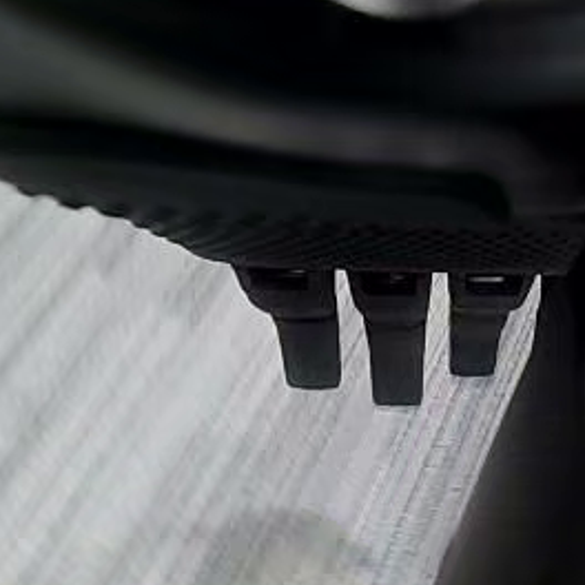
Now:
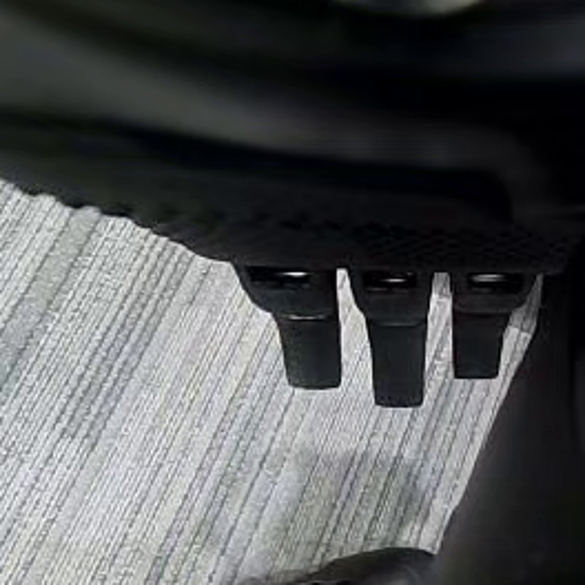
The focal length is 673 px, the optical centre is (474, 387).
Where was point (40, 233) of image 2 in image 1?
hidden
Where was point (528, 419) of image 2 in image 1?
on the gripper
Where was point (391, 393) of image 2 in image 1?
on the gripper
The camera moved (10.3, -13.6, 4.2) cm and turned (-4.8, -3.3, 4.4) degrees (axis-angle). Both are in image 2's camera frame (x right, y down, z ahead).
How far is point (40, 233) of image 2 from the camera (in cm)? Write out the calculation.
Same point in image 1: hidden, so can't triangulate
Estimated depth: about 57.7 cm
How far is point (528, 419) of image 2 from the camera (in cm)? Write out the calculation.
Same point in image 1: it moves with the camera, so can't triangulate
Estimated depth: about 7.4 cm
